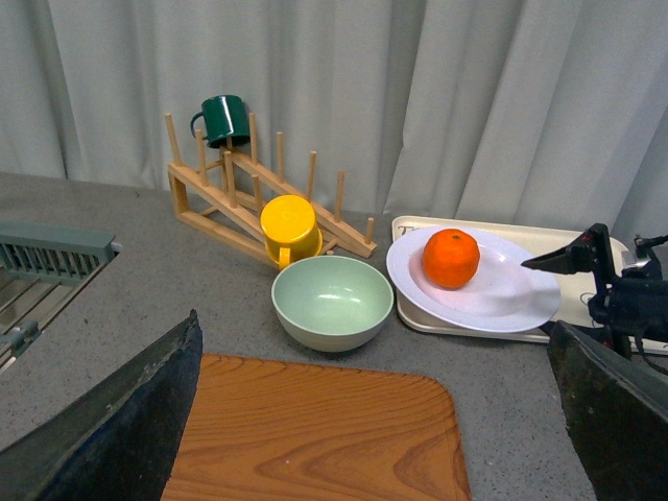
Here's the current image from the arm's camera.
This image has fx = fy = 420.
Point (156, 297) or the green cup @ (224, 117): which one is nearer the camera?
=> point (156, 297)
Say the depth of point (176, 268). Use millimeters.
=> 591 mm
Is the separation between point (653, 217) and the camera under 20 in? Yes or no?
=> no
